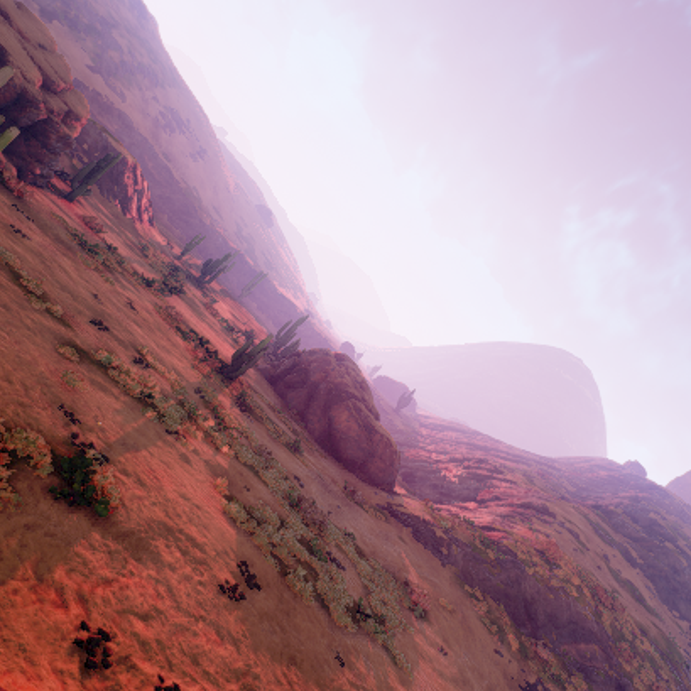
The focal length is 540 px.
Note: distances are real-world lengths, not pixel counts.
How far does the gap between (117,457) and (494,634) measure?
829 inches

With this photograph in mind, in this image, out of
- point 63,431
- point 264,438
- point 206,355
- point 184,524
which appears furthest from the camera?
point 206,355

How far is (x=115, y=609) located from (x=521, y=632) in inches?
990

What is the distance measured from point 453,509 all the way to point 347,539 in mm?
27138

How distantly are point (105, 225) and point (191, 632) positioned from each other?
28170 millimetres

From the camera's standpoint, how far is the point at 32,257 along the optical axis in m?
17.4

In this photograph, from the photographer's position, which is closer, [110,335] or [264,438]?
[110,335]

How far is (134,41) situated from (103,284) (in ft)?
227

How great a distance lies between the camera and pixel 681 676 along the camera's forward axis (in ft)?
113

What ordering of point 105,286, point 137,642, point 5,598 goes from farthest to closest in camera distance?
point 105,286, point 137,642, point 5,598

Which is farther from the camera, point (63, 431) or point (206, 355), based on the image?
point (206, 355)

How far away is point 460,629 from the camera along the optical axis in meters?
22.9

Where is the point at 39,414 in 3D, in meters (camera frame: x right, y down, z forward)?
(-5.70, 1.32, 10.70)

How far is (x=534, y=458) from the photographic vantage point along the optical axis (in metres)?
75.1

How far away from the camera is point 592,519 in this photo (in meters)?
51.9

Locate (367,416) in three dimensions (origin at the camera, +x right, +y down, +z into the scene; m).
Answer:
(1.52, 4.48, 33.81)

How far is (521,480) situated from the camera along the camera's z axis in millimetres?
58314

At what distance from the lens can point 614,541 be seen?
49976 mm

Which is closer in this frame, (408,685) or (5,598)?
(5,598)

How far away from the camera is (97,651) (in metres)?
7.15

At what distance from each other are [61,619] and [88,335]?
10.4 meters

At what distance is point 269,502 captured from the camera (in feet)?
56.8

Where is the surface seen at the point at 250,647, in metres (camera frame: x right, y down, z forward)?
(-1.69, 5.58, 10.11)
